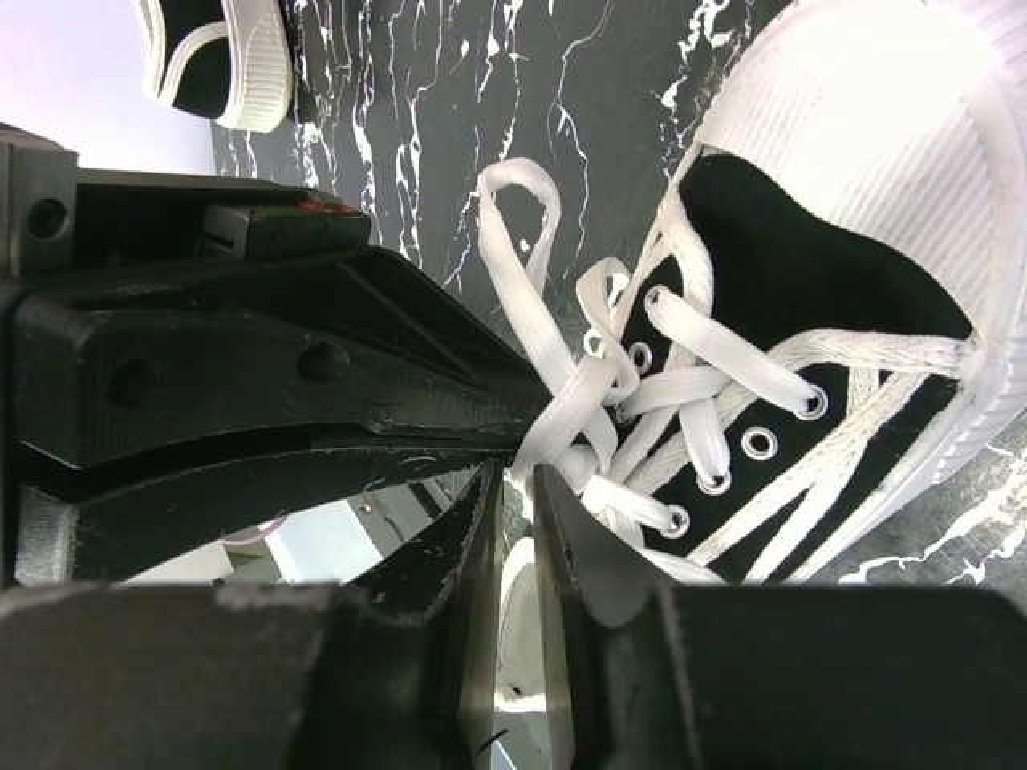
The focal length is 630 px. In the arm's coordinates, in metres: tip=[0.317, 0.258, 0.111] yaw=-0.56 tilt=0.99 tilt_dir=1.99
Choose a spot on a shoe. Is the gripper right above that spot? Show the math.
Shoe: at (219, 63)
Where the gripper would land: (755, 377)
Offset right in the picture ≈ -0.363 m
Offset up in the picture ≈ 0.121 m
Picture right, in the arm's axes = (cos(yaw), sin(yaw)) = (cos(-0.56), sin(-0.56)) = (0.847, -0.531)
Picture up, in the arm's axes = (-sin(yaw), cos(yaw)) = (0.531, 0.847)
Move = offset right · picture right + offset up · picture up = -0.363 · (0.847, -0.531) + 0.121 · (0.531, 0.847) = (-0.243, 0.295) m
New position = tip + move = (0.317, 0.258) + (-0.243, 0.295) = (0.074, 0.553) m
Distance to move = √((-0.243)² + 0.295²) = 0.382 m
Lined up (within 0.02 m)? 0.382 ≥ 0.02, so no
